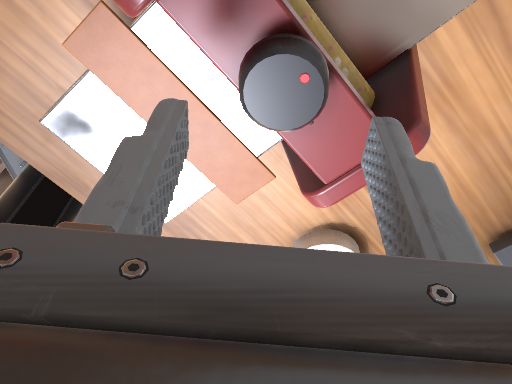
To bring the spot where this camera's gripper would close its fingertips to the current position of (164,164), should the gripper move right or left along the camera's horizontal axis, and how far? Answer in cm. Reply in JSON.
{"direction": "left", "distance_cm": 3.4}

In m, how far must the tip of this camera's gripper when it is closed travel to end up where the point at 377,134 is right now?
0.036

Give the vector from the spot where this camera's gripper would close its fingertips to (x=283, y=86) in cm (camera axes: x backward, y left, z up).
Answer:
(-1.9, -0.3, 2.1)

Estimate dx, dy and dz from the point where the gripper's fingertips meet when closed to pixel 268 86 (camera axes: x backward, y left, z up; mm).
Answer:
(-19, 3, 21)

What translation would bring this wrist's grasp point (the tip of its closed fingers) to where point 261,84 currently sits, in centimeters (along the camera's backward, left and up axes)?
(-1.9, 0.6, 2.2)

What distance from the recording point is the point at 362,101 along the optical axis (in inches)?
8.19

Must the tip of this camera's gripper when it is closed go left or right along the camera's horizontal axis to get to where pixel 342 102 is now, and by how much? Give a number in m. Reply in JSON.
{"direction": "right", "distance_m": 0.032}

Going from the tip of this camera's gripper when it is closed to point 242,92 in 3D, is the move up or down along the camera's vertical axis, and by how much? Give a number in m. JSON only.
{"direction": "up", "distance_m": 0.020}

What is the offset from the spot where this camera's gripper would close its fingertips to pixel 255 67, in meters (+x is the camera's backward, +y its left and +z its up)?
(-0.015, 0.008, 0.028)

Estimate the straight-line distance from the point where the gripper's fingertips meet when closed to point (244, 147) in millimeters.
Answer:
147

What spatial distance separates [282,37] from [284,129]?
0.125ft

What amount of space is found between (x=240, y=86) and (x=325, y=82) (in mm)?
35

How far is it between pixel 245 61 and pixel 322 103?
0.120 feet

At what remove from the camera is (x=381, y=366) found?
0.197ft

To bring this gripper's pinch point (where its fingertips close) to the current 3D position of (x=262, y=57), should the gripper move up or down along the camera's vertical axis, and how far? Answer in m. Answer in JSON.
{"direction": "up", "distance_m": 0.031}

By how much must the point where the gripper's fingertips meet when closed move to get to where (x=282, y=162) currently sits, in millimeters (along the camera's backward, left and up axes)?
(-272, -18, 7)

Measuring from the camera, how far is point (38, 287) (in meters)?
0.067

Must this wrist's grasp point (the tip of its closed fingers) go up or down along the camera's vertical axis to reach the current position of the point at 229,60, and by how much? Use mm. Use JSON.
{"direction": "up", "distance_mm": 36}

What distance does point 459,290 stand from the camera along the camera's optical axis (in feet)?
0.240

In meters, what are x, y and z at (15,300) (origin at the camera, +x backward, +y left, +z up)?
(-0.065, 0.036, -0.016)
